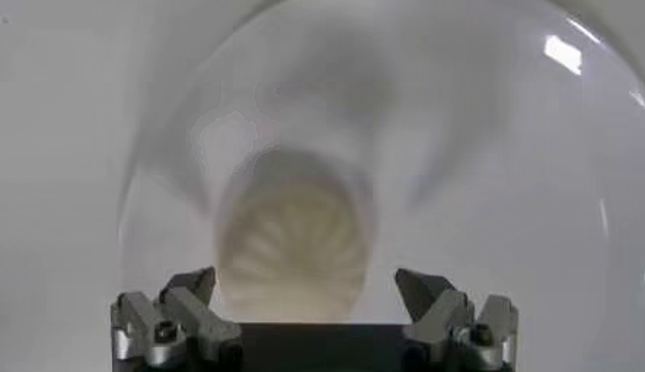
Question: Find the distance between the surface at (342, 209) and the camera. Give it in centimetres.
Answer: Measured from the camera, the surface at (342, 209) is 26.2 cm away.

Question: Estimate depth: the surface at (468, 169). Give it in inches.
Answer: The depth of the surface at (468, 169) is 11.0 in.

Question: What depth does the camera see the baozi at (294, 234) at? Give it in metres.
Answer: The distance between the lens and the baozi at (294, 234) is 0.248 m.

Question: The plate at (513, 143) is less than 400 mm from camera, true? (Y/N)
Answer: Y

